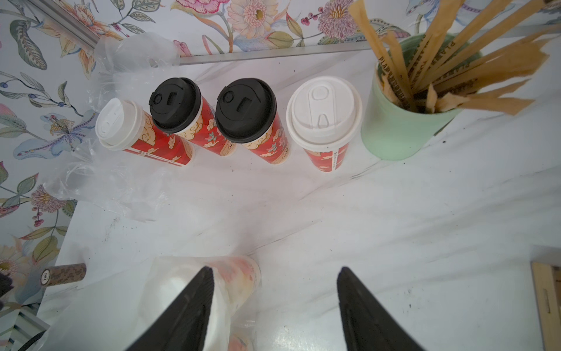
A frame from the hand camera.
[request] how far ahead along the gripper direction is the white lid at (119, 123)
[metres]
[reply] 0.254
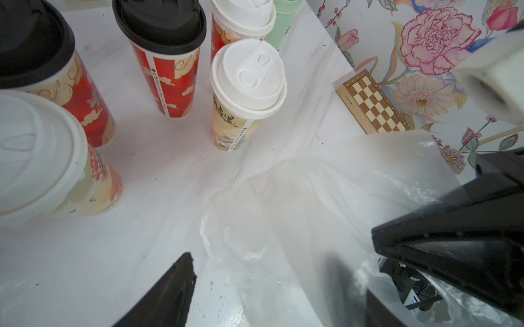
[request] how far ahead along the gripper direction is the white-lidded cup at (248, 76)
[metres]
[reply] 0.144
